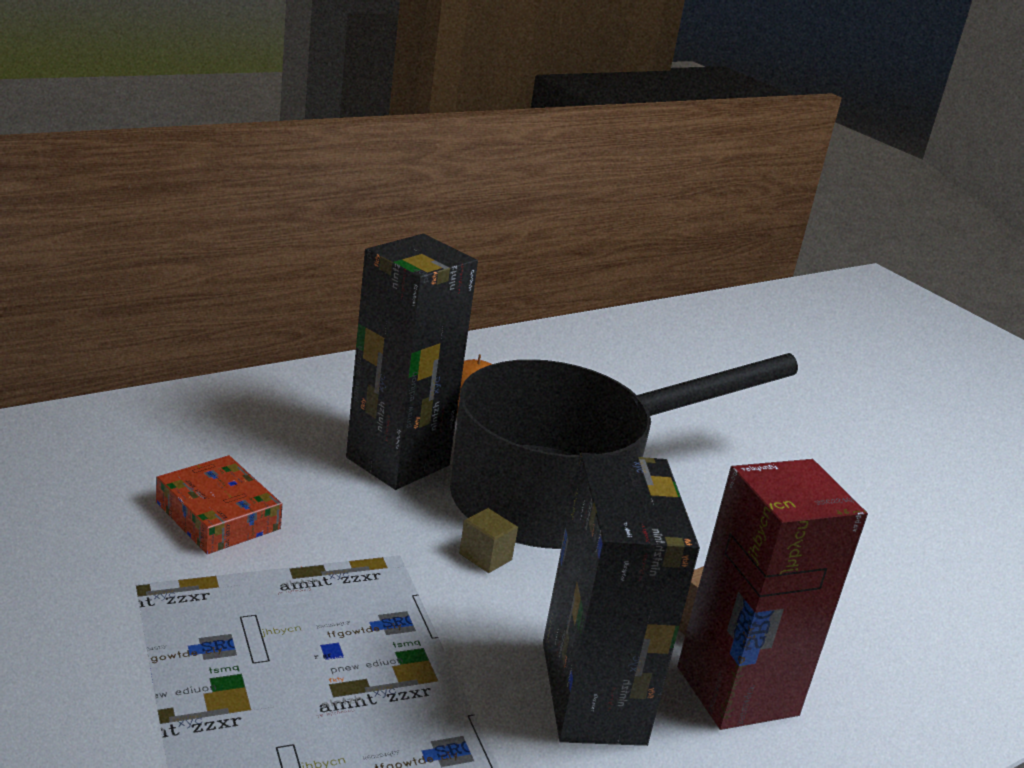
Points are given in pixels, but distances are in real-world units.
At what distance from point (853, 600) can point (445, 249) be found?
1.511 feet

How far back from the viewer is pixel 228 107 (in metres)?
5.08

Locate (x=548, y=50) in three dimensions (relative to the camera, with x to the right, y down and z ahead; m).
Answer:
(0.081, -0.736, 2.708)

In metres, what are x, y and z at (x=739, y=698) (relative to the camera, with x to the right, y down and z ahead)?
(0.162, 0.224, 0.873)

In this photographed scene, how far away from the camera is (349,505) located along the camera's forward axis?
1065 millimetres

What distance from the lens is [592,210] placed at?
64.13 inches

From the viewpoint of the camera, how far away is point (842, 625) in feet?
3.33

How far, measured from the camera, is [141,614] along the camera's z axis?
35.64 inches

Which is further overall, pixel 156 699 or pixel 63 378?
pixel 63 378

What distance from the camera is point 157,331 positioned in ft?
4.42

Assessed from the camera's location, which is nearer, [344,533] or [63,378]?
[344,533]

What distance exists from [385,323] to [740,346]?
0.57 meters

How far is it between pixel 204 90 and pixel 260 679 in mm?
4747

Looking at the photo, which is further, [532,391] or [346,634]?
[532,391]

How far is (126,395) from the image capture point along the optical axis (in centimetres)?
117.2

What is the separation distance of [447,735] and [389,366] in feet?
1.11

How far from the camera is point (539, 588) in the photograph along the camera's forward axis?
1001 mm
